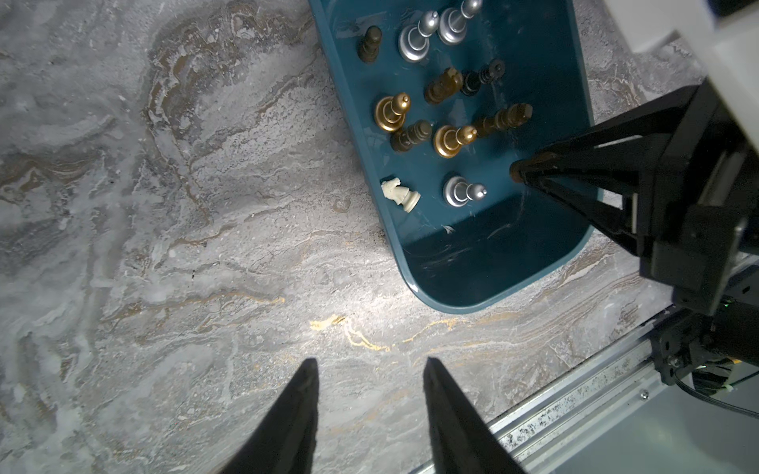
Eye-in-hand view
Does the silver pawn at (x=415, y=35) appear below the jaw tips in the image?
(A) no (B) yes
A
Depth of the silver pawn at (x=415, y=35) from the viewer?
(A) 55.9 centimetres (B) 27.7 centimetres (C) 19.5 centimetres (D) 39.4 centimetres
C
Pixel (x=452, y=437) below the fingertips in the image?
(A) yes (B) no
A
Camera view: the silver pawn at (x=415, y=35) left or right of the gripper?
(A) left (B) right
B
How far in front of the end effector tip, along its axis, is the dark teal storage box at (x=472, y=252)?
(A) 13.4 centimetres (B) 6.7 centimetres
A
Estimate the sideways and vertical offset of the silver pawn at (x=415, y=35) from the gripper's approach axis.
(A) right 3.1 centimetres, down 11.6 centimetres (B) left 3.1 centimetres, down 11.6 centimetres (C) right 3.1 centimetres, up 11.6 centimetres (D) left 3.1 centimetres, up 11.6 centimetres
C
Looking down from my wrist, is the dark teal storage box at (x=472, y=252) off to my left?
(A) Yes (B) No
B
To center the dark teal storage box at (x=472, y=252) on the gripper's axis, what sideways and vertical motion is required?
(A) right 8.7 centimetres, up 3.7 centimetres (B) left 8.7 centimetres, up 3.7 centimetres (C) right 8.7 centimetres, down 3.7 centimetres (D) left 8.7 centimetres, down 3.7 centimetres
C
